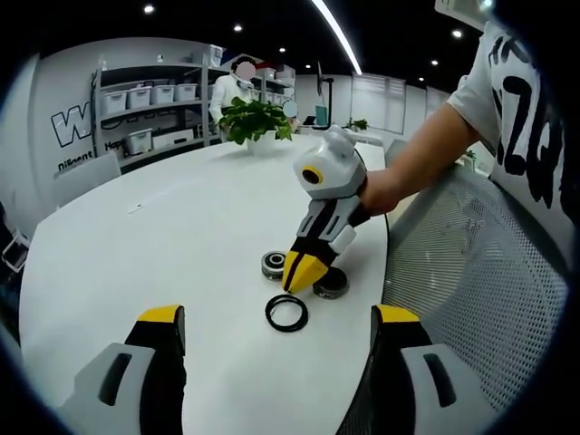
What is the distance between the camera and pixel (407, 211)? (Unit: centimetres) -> Approx. 33.4 cm
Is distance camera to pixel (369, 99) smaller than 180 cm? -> No
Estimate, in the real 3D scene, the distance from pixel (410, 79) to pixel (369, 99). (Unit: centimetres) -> Approx. 145.3 cm
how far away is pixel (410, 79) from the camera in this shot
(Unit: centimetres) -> Approx. 325.1 cm
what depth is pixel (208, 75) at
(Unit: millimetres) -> Approx. 2166 mm
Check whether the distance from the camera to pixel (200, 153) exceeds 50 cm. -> Yes
